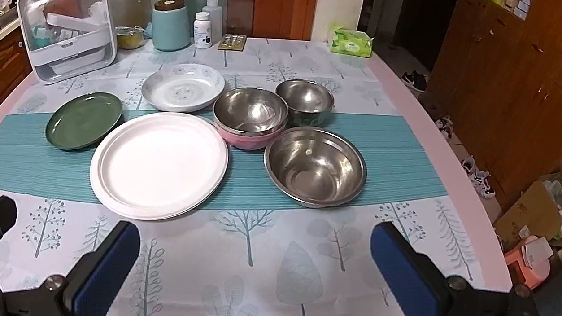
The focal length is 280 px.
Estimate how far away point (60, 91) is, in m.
0.562
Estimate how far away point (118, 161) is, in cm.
42.3
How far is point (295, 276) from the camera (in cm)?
31.0
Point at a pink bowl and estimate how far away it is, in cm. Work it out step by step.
Location: (250, 119)
Endpoints: (213, 118), (287, 118)
Size in the image = 287 − 213 = 74 px
Physical size ≈ 11.7 cm
Depth = focal length × physical size / size in the image = 280 × 11.7 / 74 = 44.3 cm
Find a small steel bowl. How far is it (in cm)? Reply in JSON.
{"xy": [304, 98], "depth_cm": 52.2}
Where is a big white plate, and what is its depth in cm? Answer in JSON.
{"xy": [160, 164], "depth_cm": 42.6}
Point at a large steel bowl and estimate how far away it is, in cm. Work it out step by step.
Location: (315, 165)
Endpoints: (270, 143), (361, 191)
Size in the image = √((361 − 270)² + (191 − 143)²) = 103 px
Physical size ≈ 15.0 cm
Depth = focal length × physical size / size in the image = 280 × 15.0 / 103 = 40.8 cm
